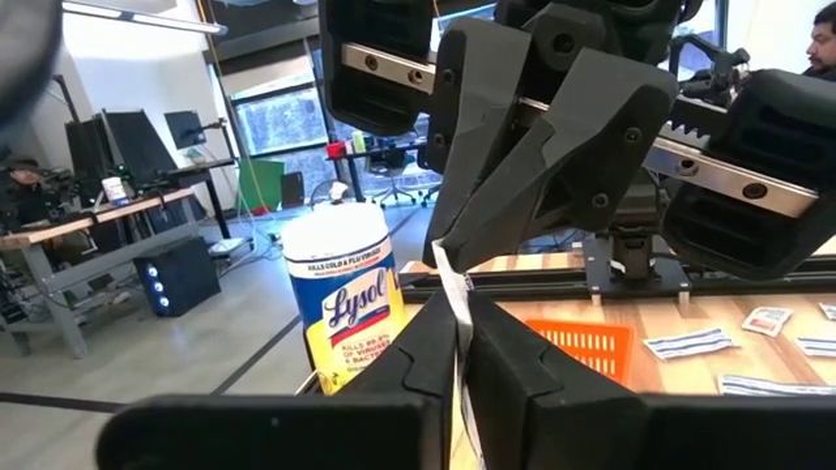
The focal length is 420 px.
### Which way to the orange basket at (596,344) from the tool tip, left or right?
Right.

### Teleop check — nudging the hand 170 mm forward, would it still be short of the orange basket? (Y/N)
Y.

